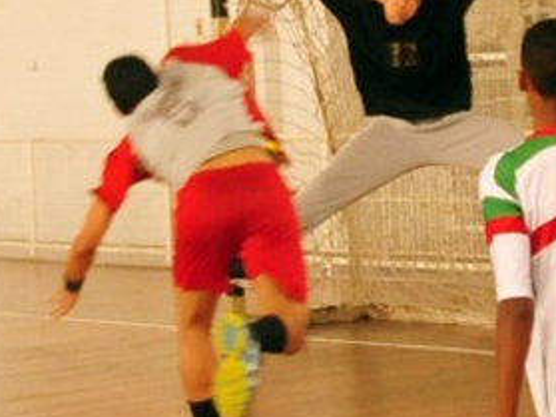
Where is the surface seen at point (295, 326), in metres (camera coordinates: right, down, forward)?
(0.07, 0.43, 8.16)

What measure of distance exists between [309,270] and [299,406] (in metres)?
4.88

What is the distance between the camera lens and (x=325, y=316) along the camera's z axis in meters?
13.3

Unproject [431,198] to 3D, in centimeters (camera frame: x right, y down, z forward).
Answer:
(100, -6, 1438)

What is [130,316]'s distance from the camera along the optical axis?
47.6ft

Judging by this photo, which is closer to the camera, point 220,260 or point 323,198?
point 220,260

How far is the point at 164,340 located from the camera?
13088mm

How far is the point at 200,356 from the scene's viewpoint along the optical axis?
26.2 feet

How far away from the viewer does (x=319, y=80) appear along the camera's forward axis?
44.9 ft

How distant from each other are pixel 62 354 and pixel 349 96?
8.02 ft

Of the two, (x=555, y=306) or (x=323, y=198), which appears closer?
(x=555, y=306)

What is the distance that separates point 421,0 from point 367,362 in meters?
2.48

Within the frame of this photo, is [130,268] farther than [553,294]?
Yes

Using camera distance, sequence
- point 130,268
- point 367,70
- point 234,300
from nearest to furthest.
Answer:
point 367,70 → point 234,300 → point 130,268

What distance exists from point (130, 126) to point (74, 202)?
1124 cm

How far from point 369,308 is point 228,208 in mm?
5504

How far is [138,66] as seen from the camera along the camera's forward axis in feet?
26.4

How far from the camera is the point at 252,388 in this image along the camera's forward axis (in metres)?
8.02

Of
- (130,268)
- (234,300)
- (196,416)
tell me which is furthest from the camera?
(130,268)

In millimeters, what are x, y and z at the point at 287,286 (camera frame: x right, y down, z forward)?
(37, 290, 8239)

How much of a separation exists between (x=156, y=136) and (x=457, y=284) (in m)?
5.98

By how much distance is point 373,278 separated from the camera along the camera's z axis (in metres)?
13.8

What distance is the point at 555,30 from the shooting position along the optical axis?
15.9 ft
